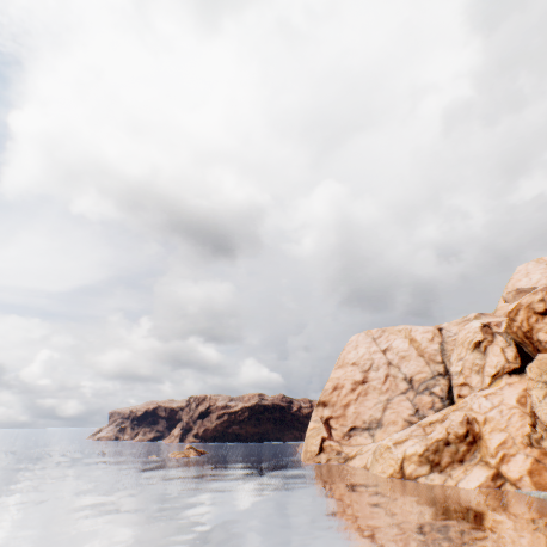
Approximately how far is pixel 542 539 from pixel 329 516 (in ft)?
48.4

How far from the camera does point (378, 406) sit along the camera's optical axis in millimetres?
75465

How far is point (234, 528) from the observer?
27.5m

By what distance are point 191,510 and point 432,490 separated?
26.1m

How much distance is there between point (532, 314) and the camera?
54.9 metres

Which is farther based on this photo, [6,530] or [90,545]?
[6,530]

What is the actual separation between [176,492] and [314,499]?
15.5 metres

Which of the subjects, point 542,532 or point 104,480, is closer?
point 542,532

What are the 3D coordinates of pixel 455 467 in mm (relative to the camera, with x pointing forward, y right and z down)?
(45718, 22456, 24149)

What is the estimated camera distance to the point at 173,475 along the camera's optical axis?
5340cm

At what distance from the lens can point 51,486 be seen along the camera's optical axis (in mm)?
45849

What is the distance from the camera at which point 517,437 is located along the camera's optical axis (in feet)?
146

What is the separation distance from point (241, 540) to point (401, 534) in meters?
11.0

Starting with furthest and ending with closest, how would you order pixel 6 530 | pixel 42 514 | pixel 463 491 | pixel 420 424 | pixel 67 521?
1. pixel 420 424
2. pixel 463 491
3. pixel 42 514
4. pixel 67 521
5. pixel 6 530

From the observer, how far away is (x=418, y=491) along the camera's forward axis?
40.1 metres

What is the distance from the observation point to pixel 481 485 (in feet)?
137

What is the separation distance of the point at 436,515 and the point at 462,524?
3088mm

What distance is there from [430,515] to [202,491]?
2401cm

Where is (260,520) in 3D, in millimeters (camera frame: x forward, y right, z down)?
(29613, -974, 19854)

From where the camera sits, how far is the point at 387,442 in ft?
178

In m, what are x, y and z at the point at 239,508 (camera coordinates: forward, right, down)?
(33.66, -3.05, 21.44)

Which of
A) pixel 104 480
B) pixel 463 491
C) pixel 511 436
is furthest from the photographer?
pixel 104 480
